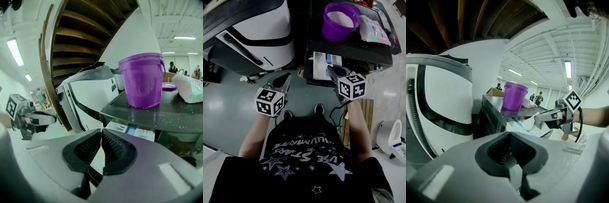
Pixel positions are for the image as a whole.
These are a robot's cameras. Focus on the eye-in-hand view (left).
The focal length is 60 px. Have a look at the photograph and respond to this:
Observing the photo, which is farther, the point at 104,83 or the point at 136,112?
the point at 104,83

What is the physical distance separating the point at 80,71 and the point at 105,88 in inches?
12.02

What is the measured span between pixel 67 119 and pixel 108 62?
176.9 cm

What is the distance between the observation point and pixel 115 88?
0.630 metres

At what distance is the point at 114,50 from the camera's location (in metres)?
1.190

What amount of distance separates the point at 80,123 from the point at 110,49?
168.9 centimetres

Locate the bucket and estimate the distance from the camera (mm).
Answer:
[142,80], 153 mm

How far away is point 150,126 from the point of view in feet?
0.403

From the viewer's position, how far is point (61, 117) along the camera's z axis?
1266 mm

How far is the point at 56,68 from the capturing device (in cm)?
103.1

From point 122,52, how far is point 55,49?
4.393ft

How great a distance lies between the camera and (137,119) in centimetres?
15.5

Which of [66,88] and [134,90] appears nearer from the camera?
[134,90]

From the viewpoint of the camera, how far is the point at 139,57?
127 mm

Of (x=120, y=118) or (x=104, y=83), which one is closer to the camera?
(x=120, y=118)

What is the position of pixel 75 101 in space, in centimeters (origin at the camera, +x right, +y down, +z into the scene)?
(-22.8, -0.3, 52.6)

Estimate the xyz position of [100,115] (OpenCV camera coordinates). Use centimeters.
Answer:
(-0.5, 5.6, 24.5)

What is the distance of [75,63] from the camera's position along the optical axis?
3.932 ft
